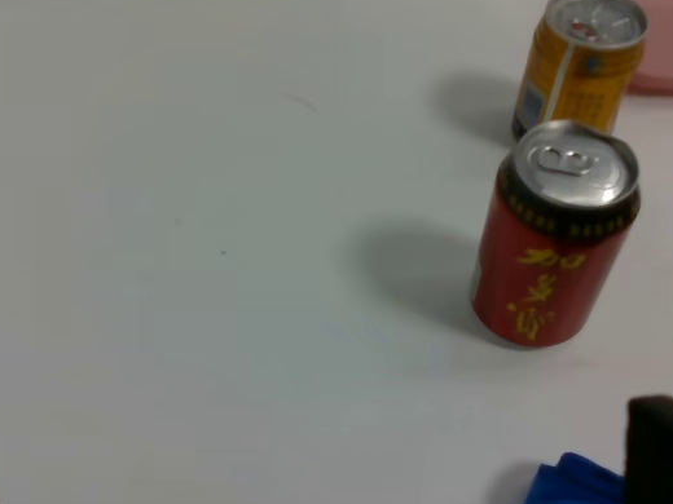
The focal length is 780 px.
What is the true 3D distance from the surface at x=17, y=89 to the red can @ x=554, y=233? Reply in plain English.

Straight-line distance, the surface at x=17, y=89 to the red can @ x=554, y=233: 42.7 centimetres.

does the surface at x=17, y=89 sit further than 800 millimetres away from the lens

no

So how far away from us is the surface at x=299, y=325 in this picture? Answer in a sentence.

The surface at x=299, y=325 has a depth from the camera of 45.5 centimetres.

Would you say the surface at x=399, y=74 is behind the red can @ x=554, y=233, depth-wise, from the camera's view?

yes

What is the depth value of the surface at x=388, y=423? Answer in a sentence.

From the lens, the surface at x=388, y=423 is about 41.5 centimetres away.

